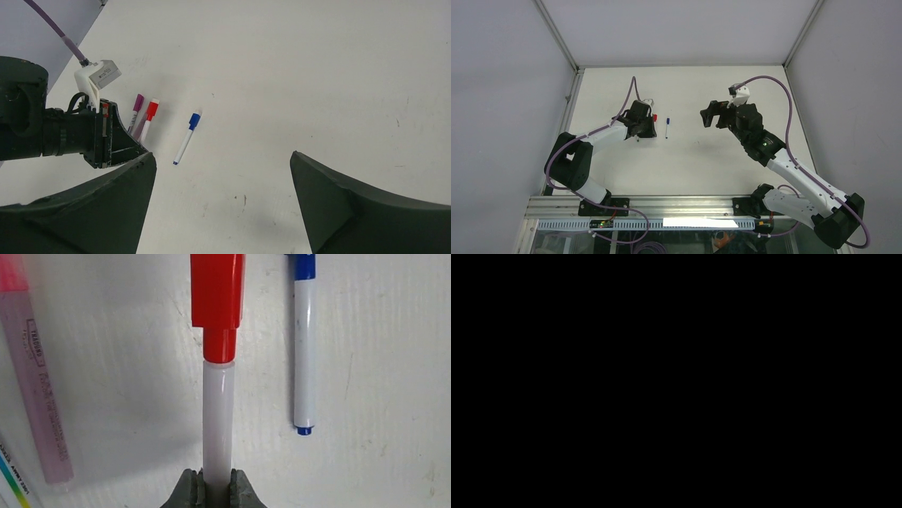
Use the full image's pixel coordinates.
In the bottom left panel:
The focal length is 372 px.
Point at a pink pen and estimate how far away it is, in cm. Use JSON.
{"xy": [42, 423], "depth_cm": 14.6}
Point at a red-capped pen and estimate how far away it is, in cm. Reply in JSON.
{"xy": [217, 404], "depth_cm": 10.6}
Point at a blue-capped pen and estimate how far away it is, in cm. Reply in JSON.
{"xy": [302, 345], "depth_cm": 16.7}
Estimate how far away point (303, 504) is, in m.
0.203
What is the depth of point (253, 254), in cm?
15.3
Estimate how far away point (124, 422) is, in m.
0.161
